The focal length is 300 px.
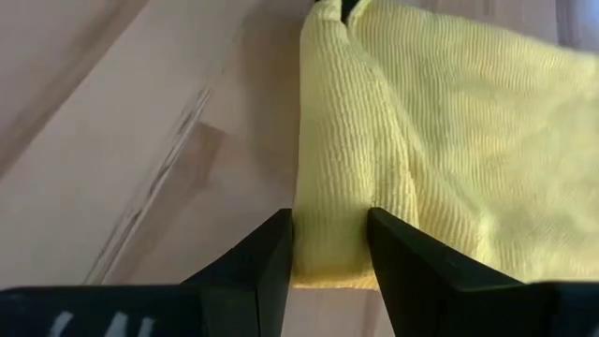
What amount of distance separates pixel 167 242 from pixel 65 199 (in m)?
0.03

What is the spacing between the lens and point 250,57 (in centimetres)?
13.1

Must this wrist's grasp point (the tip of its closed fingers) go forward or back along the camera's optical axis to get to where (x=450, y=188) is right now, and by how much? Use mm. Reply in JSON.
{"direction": "forward", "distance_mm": 23}

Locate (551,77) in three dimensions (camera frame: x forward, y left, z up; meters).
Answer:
(0.174, -0.145, 0.054)

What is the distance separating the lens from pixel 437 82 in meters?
0.15

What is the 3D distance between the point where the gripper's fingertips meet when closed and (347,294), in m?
0.03

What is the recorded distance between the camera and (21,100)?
0.10 meters

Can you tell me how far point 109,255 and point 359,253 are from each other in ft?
0.26

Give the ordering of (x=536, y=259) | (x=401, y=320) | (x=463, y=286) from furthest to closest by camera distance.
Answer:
(x=536, y=259) > (x=401, y=320) > (x=463, y=286)

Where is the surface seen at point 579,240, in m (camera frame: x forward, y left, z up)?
(0.146, -0.135, -0.034)

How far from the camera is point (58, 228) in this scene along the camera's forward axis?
90mm

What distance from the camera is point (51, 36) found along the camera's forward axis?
0.11m

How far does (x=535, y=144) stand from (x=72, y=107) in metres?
0.21

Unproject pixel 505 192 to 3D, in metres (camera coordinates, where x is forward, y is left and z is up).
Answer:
(0.146, -0.100, -0.011)

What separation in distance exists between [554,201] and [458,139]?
60 millimetres

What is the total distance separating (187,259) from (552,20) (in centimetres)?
26.9

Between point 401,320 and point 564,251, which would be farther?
point 564,251

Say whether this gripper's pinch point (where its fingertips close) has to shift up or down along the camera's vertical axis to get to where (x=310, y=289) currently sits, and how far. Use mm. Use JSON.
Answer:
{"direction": "down", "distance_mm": 24}

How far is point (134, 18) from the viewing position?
0.403 feet

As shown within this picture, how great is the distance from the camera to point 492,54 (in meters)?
0.17

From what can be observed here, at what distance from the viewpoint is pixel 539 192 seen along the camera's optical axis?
0.495 ft

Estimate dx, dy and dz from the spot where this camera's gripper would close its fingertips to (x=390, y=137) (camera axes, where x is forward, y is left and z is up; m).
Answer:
(0.014, -0.026, 0.032)

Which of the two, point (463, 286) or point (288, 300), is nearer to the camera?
point (463, 286)

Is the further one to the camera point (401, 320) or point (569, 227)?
point (569, 227)

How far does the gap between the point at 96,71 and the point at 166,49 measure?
0.087 feet

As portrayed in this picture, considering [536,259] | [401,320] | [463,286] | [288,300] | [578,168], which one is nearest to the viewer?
[463,286]

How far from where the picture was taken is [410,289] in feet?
0.24
